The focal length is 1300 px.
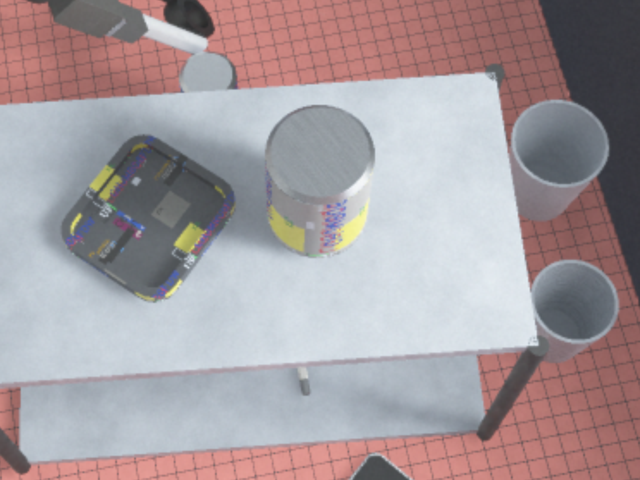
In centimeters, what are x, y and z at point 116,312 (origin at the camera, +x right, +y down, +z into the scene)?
(-14.7, 5.2, 93.7)

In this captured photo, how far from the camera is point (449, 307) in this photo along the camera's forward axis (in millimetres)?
944

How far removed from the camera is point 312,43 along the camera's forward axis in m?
1.335

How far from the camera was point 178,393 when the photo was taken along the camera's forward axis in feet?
3.893

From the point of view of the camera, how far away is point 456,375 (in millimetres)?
1199

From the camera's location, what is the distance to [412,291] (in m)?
0.948

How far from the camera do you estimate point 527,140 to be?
4.057 ft

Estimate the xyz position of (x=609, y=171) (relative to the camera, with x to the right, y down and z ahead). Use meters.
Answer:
(0.416, -0.099, 1.876)

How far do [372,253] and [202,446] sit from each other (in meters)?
0.310

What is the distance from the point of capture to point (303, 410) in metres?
1.184

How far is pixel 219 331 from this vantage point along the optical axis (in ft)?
3.063

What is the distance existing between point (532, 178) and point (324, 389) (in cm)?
26.8

